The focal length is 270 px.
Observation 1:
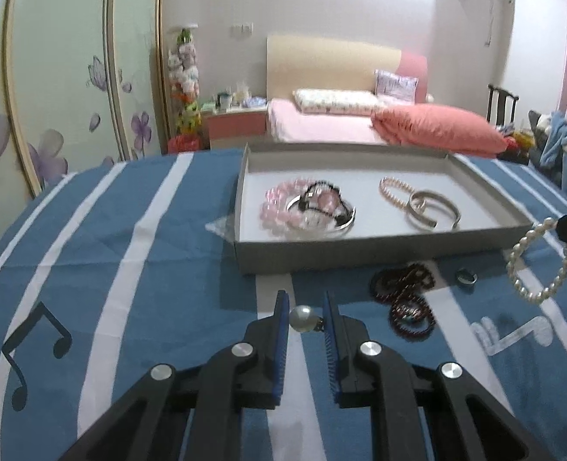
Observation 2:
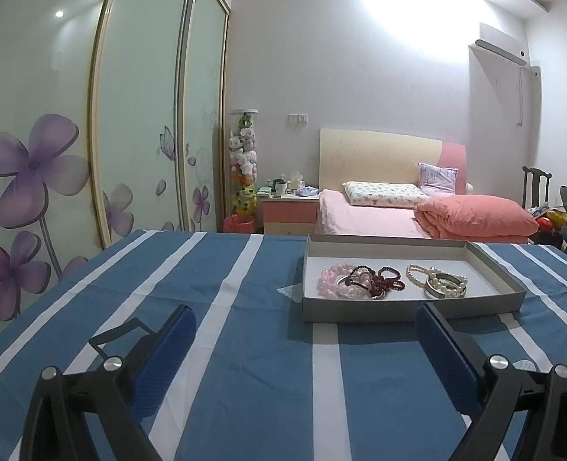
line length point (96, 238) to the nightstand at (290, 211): 1.537 m.
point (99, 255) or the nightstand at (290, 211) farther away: The nightstand at (290, 211).
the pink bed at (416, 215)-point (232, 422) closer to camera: Point (232, 422).
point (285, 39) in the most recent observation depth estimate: 1.982 m.
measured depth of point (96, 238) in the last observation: 0.801 m.
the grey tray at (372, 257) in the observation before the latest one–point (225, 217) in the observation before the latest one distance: 0.151 m.
